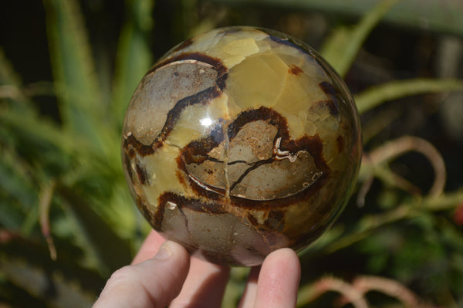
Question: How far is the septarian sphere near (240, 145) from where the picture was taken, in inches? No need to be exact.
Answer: 9 inches.

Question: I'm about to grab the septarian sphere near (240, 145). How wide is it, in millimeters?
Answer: 94 millimeters.

